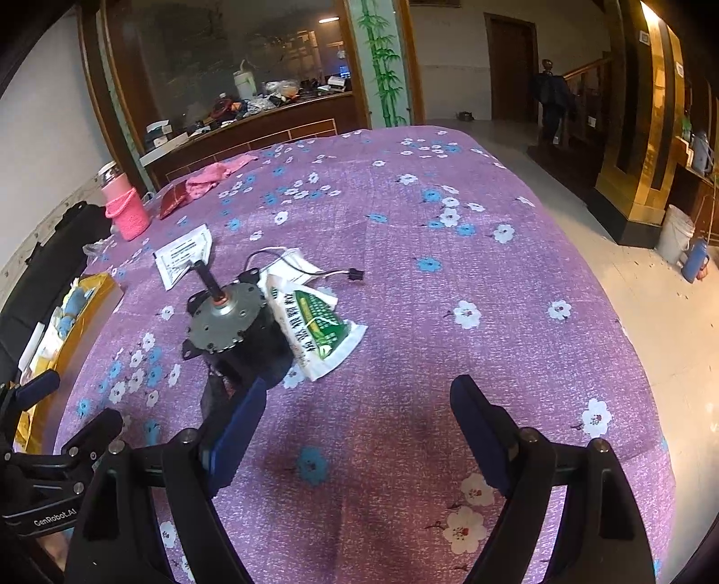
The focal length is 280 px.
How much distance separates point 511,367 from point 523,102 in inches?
199.47

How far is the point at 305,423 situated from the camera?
0.504ft

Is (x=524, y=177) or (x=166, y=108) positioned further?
(x=524, y=177)

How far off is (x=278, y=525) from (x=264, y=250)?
0.27 m

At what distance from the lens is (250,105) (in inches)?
36.45

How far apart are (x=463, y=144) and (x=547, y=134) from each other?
2920 millimetres

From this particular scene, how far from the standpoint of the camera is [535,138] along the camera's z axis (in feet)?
8.87

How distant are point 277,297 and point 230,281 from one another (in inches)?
4.26

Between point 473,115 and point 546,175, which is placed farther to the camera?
point 473,115

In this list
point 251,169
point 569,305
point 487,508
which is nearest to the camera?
point 487,508

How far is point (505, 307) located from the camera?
18.7cm

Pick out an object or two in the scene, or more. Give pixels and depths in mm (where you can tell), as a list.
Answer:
- packet (184, 254): 295 mm
- black motor (233, 328): 147 mm
- tray (96, 292)
- green-and-white sachet (317, 326): 184 mm

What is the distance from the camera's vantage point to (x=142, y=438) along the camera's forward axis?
0.496ft

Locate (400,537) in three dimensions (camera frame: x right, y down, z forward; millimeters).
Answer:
(21, 117, 100)

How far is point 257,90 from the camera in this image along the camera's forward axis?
99.1 cm

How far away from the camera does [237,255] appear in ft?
0.98

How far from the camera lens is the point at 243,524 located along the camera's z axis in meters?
0.11

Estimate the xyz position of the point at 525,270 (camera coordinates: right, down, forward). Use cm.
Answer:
(14.2, -2.7, 20.4)
